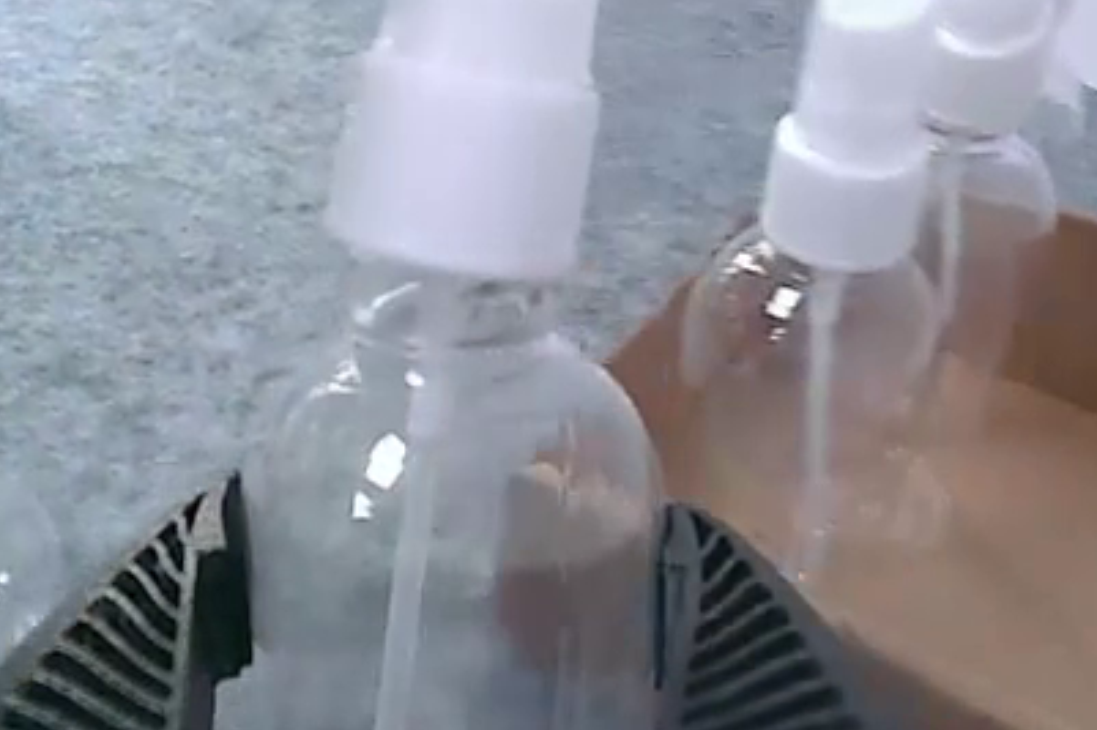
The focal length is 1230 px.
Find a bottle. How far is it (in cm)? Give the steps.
Position in the image: (811, 315)
Edge pixels: (716, 257), (931, 295)
Span in the image = sqrt((931 - 716)^2 + (295 - 257)^2) = 218 px
True span: about 3.6 cm
Depth = focal length * true span / span in the image = 1230 * 3.6 / 218 = 20.3 cm
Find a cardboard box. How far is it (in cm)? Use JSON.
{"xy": [1095, 665], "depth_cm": 25.3}
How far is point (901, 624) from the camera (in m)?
0.259
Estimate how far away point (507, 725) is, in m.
0.121
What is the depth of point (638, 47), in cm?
46.9
